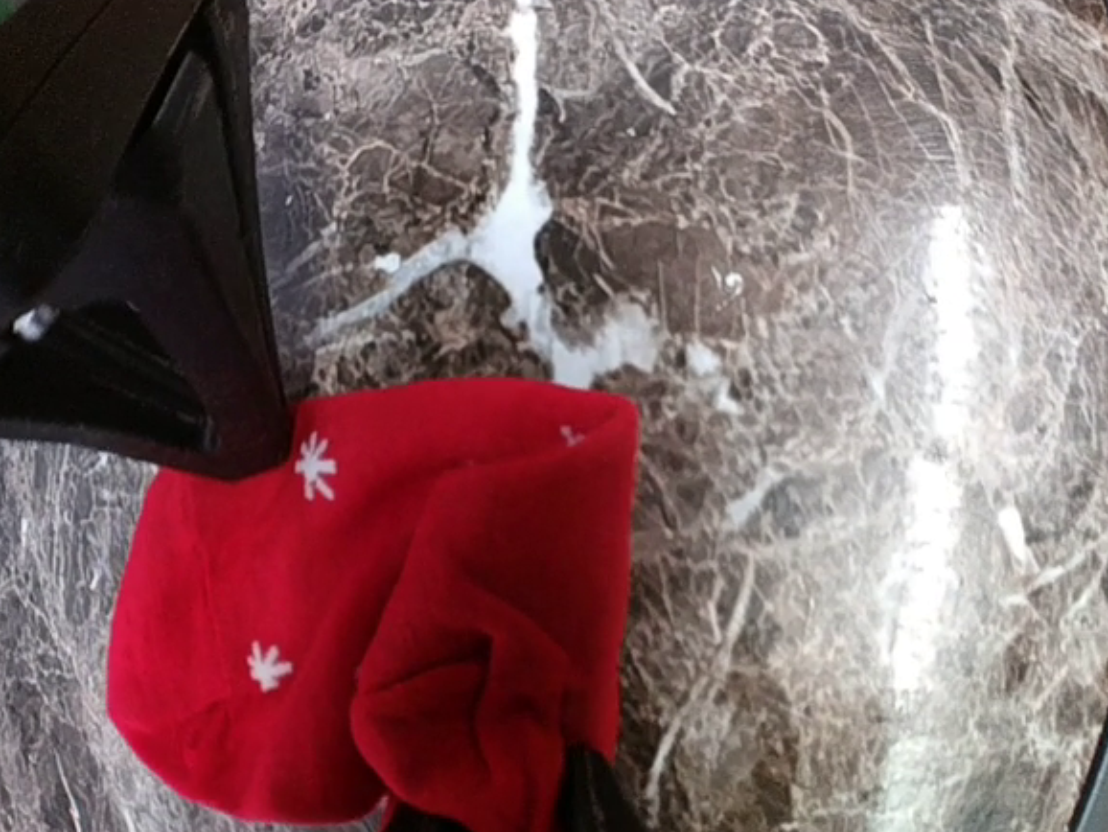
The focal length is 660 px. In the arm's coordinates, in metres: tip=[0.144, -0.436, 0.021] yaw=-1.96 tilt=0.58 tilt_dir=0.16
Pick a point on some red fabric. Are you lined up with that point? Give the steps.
Red fabric: pixel (436, 599)
Going straight down, the gripper lands at: (515, 782)
Gap right in the image: about -0.008 m
Gap up in the image: about 0.032 m
Image right, in the arm's axes = (cos(yaw), sin(yaw)) = (cos(-1.96), sin(-1.96)) = (-0.379, -0.925)
Image up, in the arm's axes = (-sin(yaw), cos(yaw)) = (0.925, -0.379)
Move = gap right * image right + gap up * image up = -0.008 * (-0.379, -0.925) + 0.032 * (0.925, -0.379) = (0.033, -0.005) m
Goal = tip + move = (0.144, -0.436) + (0.033, -0.005) = (0.177, -0.441) m
Length of the move = sqrt(0.033^2 + (-0.005)^2) = 0.033 m
Lined up (within 0.02 m)? 0.033 >= 0.02, so no
